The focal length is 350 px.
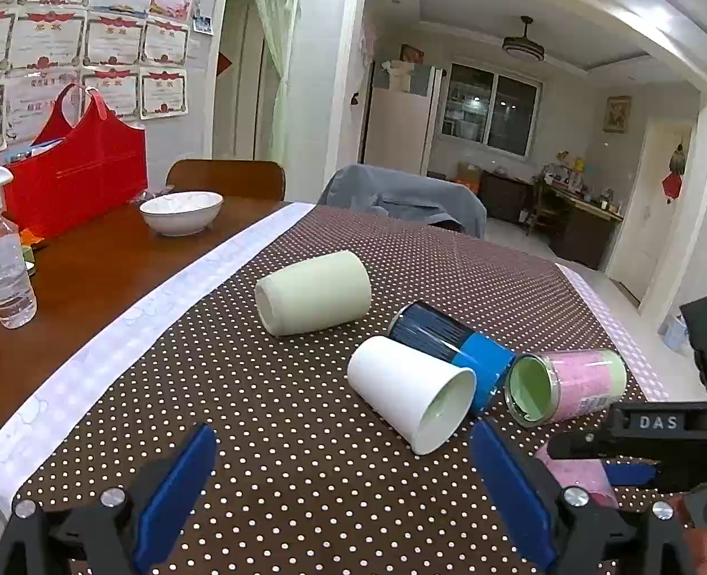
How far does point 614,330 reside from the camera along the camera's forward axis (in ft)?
1.60

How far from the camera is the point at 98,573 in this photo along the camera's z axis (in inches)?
1.36

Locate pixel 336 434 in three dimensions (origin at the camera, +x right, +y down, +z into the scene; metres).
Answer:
(-0.012, 0.111, 0.247)

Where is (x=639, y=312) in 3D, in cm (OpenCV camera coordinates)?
(279.6, 13.5, 253.1)

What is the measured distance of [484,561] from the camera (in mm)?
159

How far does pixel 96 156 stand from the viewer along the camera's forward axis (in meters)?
0.62

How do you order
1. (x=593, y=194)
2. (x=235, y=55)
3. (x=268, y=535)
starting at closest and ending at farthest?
(x=268, y=535), (x=235, y=55), (x=593, y=194)

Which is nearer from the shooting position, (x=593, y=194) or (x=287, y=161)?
(x=287, y=161)

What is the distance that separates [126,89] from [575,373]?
133.7 centimetres

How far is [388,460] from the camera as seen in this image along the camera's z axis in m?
0.23

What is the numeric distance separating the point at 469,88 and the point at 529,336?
4.92 meters

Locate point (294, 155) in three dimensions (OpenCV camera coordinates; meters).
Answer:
(-0.403, -0.937, 2.299)

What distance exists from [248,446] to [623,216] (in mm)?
4332

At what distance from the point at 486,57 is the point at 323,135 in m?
3.44

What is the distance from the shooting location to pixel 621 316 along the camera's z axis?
237.2cm

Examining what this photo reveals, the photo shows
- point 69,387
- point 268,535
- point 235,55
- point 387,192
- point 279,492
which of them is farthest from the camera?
point 235,55

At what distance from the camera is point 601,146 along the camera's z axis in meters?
3.56

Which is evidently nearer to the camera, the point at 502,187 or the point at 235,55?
the point at 235,55

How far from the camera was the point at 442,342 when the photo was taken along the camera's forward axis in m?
0.28

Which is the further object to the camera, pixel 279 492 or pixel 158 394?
pixel 158 394

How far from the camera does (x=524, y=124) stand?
13.654 ft

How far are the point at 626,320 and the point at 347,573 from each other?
323.8 cm

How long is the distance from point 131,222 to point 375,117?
3.42 meters
